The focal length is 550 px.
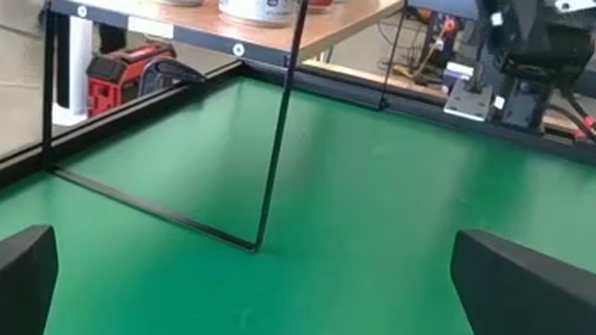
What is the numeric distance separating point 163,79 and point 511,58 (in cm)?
41.0

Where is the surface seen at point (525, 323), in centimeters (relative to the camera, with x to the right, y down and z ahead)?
(3.6, 2.5, 9.5)

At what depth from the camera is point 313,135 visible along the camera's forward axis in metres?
0.63

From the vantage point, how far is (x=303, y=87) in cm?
79.6

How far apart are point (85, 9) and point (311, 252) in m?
0.24

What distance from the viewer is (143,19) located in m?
0.36

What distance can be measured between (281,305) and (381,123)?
1.307 feet

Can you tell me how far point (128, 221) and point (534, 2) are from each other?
1.155ft

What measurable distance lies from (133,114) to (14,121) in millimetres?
2254

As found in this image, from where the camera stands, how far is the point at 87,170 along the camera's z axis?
1.494 ft

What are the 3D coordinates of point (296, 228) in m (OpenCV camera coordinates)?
(-0.003, 0.048, 0.437)

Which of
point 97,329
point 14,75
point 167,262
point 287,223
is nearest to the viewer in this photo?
point 97,329

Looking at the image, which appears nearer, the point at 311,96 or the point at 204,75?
the point at 204,75

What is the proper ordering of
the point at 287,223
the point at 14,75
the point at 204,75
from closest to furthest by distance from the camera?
1. the point at 287,223
2. the point at 204,75
3. the point at 14,75

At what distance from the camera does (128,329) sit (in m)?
0.30

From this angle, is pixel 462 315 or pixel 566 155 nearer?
pixel 462 315

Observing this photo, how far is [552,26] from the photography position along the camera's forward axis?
0.64 metres

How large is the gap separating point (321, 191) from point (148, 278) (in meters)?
0.20

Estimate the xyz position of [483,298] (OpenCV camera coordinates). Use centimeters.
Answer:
(3.2, 2.3, 10.5)

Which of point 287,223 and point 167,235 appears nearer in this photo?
point 167,235

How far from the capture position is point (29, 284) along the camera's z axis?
8.7 centimetres

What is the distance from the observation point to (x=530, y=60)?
0.67 m

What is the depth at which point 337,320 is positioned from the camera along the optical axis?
0.35 m
